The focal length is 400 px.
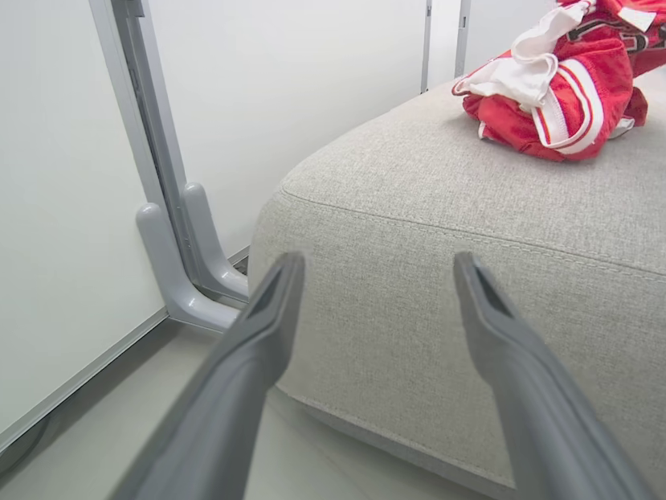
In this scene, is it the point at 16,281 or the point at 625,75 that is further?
the point at 16,281

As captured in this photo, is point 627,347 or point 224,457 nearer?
point 224,457

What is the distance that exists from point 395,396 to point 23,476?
47.1cm

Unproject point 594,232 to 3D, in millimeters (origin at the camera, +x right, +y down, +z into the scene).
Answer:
(174, -11, 238)

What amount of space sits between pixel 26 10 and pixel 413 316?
46.8 centimetres

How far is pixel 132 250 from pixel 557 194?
0.529 m

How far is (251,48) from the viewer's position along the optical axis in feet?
2.169

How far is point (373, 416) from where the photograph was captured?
0.372 metres

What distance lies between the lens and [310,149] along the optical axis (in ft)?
2.922

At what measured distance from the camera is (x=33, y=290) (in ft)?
1.542

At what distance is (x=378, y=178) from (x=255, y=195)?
0.470m

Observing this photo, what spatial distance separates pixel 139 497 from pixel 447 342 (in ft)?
0.838

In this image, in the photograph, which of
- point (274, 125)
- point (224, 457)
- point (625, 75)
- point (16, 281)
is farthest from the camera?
point (274, 125)

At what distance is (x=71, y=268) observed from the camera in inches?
19.75

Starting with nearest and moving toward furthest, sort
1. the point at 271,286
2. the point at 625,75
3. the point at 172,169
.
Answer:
the point at 271,286 < the point at 625,75 < the point at 172,169

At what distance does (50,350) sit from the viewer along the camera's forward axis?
0.502 metres

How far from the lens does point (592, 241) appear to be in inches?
9.29

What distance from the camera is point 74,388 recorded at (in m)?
0.540

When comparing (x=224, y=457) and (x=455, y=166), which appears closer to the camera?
(x=224, y=457)

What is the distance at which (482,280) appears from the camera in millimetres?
85

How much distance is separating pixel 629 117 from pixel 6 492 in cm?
79.1

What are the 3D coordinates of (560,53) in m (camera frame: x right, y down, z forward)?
(0.191, -0.167, 0.299)

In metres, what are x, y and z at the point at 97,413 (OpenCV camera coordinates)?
(-0.315, 0.221, 0.575)
